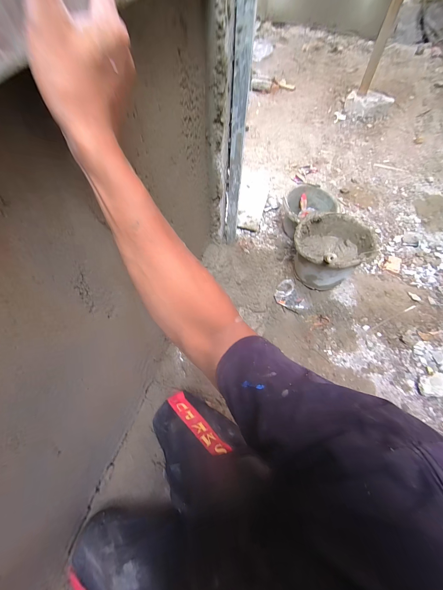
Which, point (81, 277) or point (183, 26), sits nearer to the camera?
point (81, 277)

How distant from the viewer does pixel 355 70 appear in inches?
77.04

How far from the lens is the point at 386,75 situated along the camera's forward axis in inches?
76.68

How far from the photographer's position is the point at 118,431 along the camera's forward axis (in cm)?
67.0

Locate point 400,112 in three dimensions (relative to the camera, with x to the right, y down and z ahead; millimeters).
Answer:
(1267, -1290, 1724)

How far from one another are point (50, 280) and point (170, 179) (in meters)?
0.333

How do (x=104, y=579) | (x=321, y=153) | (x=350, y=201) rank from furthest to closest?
(x=321, y=153), (x=350, y=201), (x=104, y=579)

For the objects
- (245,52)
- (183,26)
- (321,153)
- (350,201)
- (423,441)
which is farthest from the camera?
(321,153)

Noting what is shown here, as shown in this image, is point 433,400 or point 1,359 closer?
point 1,359

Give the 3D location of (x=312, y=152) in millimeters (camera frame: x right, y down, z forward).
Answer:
(537, -842, 1437)

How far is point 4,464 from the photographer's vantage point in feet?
1.061

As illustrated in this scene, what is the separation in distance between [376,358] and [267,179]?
1.012 m

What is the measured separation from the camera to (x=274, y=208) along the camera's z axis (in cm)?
121.7

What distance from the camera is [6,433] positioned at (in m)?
0.311

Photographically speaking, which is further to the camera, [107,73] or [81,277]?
[81,277]

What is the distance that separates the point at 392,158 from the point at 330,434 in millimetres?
1760

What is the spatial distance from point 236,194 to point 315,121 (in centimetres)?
117.7

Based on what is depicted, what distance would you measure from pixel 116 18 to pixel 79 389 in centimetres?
48.9

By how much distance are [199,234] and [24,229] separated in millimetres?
598

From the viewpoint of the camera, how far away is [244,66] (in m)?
0.551

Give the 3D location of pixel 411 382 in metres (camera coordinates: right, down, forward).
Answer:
(0.654, 0.301, 0.838)

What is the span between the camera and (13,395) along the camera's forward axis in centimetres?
30.3

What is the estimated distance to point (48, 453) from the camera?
411 mm
